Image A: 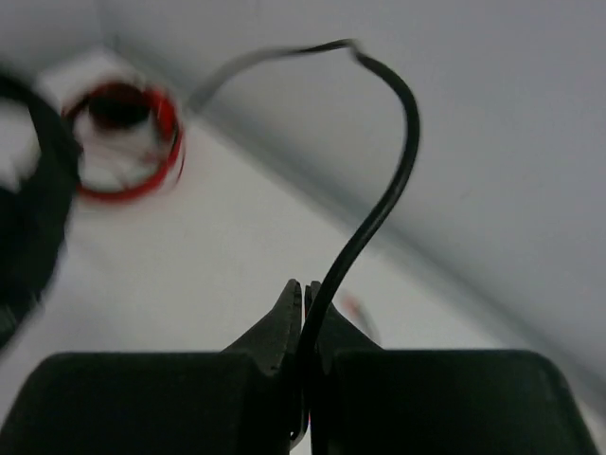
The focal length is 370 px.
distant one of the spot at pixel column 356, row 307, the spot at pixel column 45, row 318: The spot at pixel column 356, row 307.
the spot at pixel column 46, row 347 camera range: 41.3 cm.
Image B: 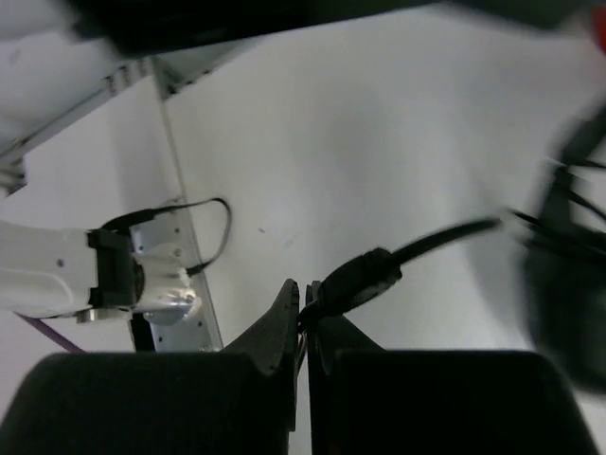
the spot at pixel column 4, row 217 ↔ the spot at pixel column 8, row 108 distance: 16.9 cm.
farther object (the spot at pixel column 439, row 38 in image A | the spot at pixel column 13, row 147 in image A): The spot at pixel column 13, row 147 in image A.
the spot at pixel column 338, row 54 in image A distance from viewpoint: 50.9 cm.
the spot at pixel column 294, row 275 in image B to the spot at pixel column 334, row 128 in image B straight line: 17.1 cm.
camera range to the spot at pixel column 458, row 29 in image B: 38.8 cm.
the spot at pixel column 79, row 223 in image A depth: 48.0 cm.
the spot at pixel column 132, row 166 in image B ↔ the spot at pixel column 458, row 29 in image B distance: 43.2 cm.
